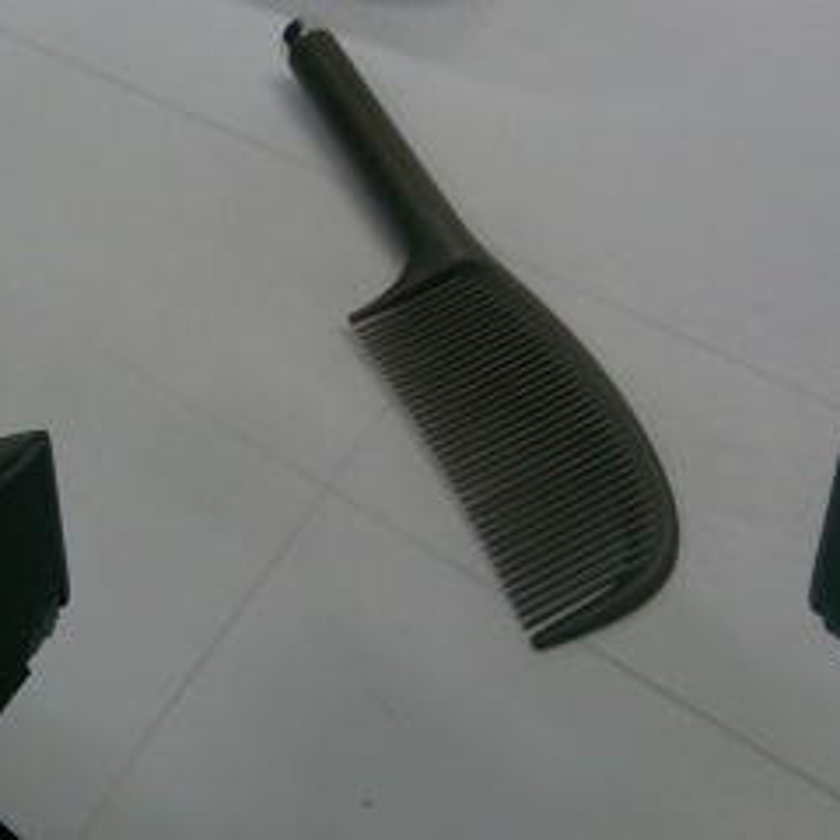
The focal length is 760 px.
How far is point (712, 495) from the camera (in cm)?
19.9
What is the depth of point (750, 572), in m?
0.189
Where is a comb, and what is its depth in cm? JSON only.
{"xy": [533, 439], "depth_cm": 20.6}
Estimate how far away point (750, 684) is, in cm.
17.8
